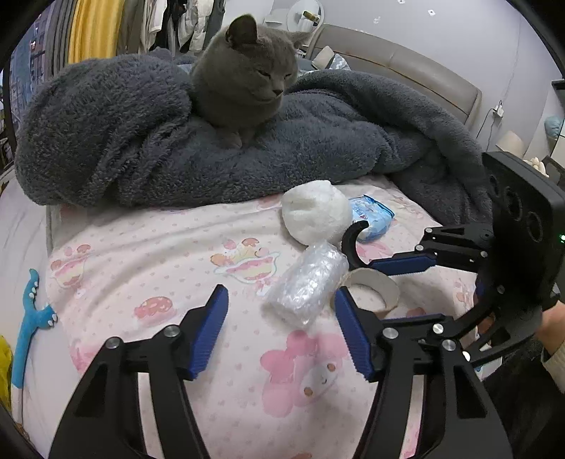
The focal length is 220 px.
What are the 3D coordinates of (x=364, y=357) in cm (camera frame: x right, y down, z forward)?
(3.1, 4.6, 6.6)

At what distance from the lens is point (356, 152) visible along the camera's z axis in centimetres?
27.0

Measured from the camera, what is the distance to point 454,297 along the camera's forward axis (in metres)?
0.190

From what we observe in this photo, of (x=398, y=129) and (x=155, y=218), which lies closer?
(x=155, y=218)

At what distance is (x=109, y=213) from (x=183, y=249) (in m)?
0.099

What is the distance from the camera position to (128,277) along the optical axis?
13.1cm

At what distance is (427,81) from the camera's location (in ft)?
3.450

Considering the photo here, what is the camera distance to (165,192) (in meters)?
0.179

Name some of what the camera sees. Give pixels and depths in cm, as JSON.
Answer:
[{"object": "bedsheet", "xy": [170, 247], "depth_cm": 15.6}, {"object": "blanket", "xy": [117, 131], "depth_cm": 12.2}]

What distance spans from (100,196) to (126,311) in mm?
105

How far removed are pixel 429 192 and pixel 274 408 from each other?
382 millimetres

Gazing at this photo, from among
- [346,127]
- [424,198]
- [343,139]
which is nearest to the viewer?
[343,139]

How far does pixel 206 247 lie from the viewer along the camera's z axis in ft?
0.556

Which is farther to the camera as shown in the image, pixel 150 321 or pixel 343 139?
pixel 343 139

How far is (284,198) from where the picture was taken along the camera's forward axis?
0.209 m

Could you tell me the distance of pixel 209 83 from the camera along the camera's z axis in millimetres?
182

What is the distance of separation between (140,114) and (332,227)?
7.66 inches

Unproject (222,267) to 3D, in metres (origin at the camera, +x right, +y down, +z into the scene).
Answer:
(-0.045, 0.026, 0.163)
